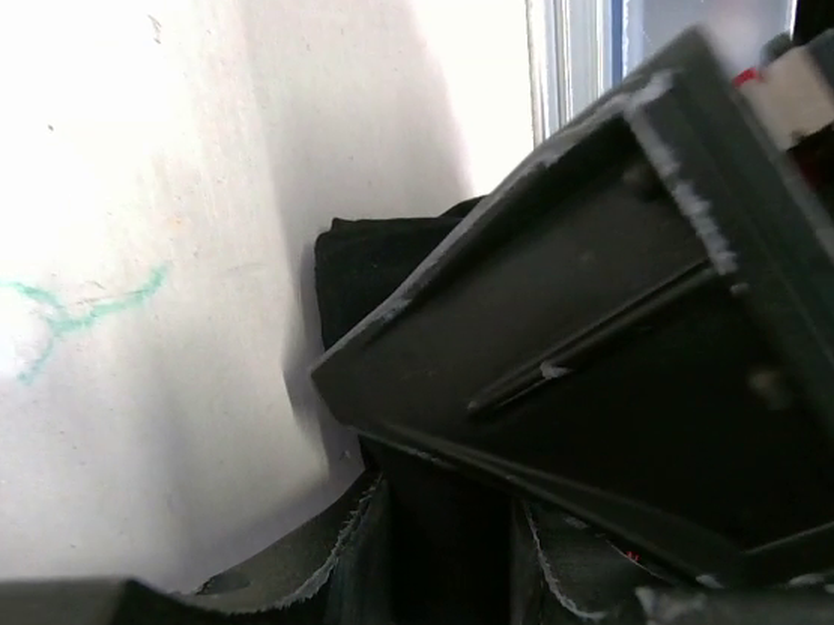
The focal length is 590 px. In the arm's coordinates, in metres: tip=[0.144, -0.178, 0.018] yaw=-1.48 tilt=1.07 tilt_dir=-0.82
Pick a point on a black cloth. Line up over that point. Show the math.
Black cloth: at (451, 520)
Spot straight below the gripper: (402, 443)
Offset right in the image ~ -0.023 m, ignoring height (the point only appears right of the landing spot because of the viewpoint)
Offset up in the image ~ 0.000 m
Image right, in the arm's axes = (cos(yaw), sin(yaw)) = (cos(-1.48), sin(-1.48)) = (0.091, -0.996)
Image up, in the arm's axes = (-sin(yaw), cos(yaw)) = (0.996, 0.091)
Move = offset right * image right + offset up * image up = -0.023 * (0.091, -0.996) + 0.000 * (0.996, 0.091) = (-0.002, 0.023) m
New position = tip + move = (0.144, -0.178) + (-0.002, 0.023) = (0.142, -0.155) m
Length of the move = sqrt((-0.002)**2 + 0.023**2) = 0.023 m
Lined up before moving (within 0.02 m)? 0.023 >= 0.02, so no
